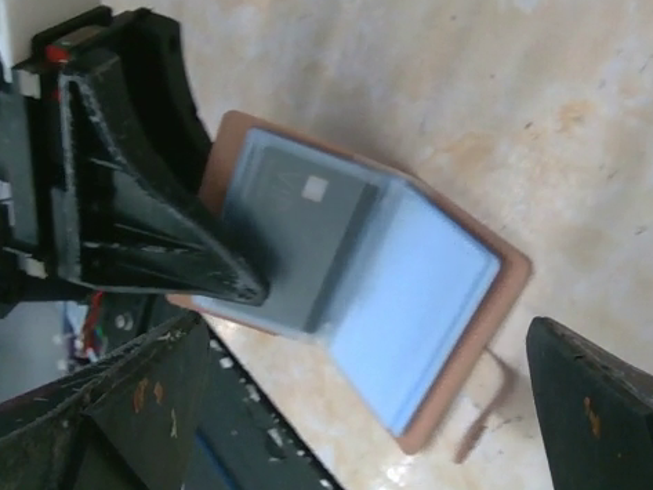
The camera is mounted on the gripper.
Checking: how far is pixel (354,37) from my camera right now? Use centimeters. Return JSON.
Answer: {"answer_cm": 30.5}
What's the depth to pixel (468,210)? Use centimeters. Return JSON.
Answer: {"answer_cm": 24.9}
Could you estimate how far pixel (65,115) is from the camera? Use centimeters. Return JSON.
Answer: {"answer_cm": 21.8}
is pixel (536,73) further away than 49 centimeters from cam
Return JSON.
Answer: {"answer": false}
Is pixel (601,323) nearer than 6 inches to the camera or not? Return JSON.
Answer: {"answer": false}
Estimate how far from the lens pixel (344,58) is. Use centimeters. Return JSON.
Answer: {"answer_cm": 31.1}
